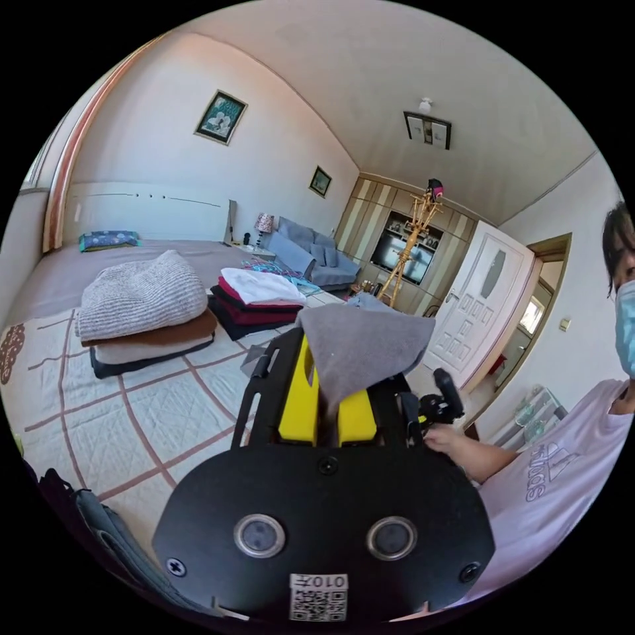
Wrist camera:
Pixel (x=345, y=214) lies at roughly 462.3 cm from the camera.
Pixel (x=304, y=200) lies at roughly 328.3 cm from the camera.
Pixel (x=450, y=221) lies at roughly 345.5 cm from the camera.
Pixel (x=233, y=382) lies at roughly 49.4 cm from the camera.
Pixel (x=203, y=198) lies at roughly 175.3 cm from the camera.
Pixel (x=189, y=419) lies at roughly 33.9 cm from the camera.
